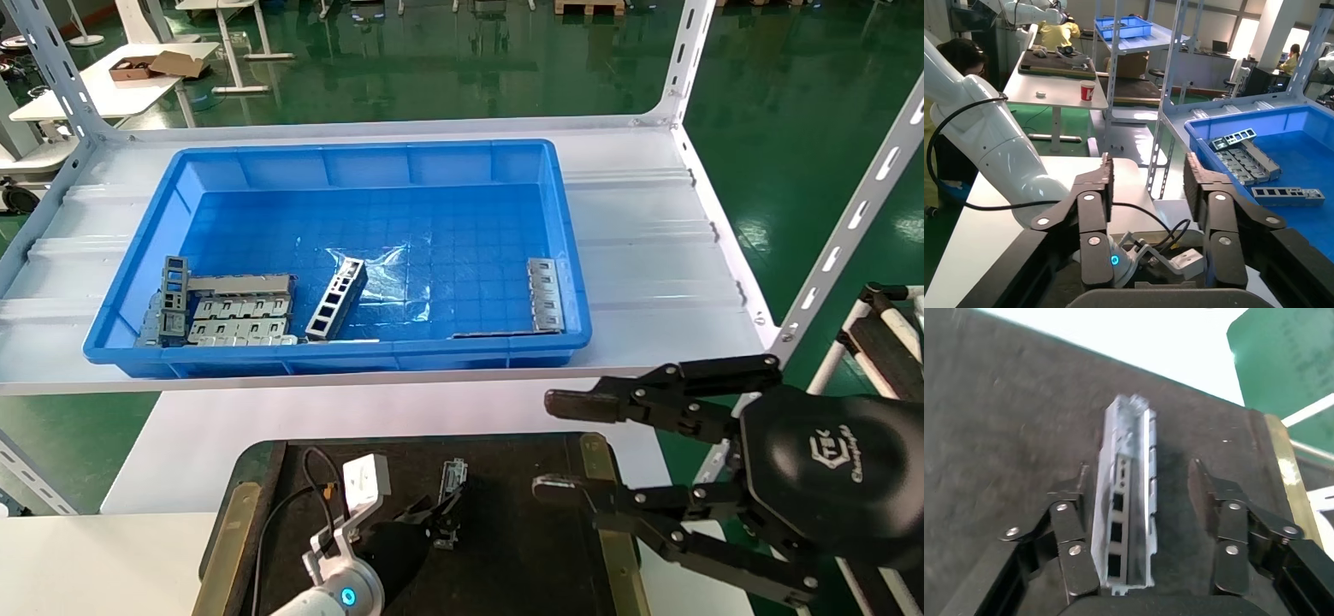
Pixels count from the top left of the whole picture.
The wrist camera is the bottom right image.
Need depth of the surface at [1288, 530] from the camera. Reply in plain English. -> That's 104 mm.
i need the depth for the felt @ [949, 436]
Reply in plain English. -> Roughly 144 mm.
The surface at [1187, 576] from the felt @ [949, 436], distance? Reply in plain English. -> About 177 mm, straight-line.
